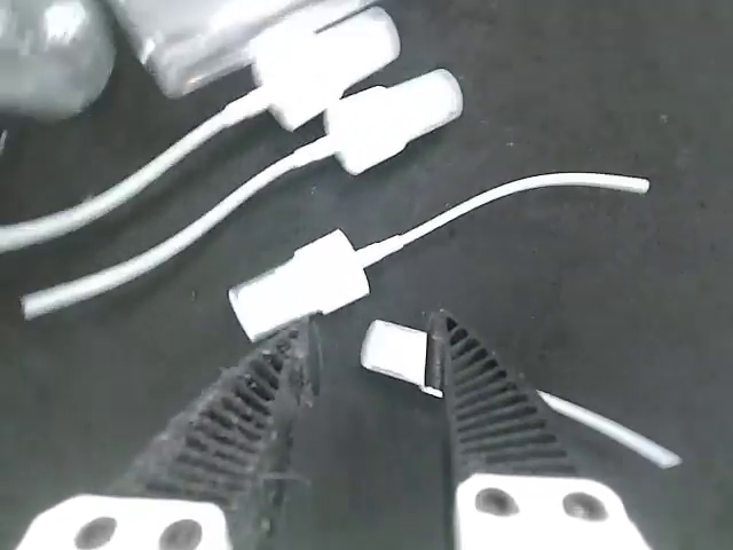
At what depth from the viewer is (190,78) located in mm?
150

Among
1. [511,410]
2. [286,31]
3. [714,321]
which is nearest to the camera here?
[511,410]

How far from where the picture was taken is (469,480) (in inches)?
3.11

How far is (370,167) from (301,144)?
2.4 cm

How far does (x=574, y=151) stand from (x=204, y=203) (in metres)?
0.13

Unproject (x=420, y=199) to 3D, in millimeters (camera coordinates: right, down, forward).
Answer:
(21, -24, 180)

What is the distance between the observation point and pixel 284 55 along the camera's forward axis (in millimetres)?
154

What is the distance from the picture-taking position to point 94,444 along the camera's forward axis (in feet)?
0.52

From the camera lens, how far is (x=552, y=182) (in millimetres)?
193

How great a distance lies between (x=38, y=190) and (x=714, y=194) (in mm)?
246

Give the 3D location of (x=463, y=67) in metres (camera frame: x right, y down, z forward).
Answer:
(0.036, -0.070, 0.180)

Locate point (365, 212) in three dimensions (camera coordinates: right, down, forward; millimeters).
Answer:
(2, -19, 175)

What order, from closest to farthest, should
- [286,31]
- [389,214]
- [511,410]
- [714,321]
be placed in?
[511,410]
[286,31]
[389,214]
[714,321]

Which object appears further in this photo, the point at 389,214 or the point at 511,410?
the point at 389,214

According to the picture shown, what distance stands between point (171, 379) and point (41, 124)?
0.275 ft

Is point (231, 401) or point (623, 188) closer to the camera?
point (231, 401)

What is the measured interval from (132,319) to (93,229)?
29mm

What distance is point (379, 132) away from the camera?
165 millimetres

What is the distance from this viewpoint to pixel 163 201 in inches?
6.22

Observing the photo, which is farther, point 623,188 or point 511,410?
point 623,188

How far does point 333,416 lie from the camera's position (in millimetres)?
179

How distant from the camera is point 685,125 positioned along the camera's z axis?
207mm

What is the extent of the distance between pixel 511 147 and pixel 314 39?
79 millimetres
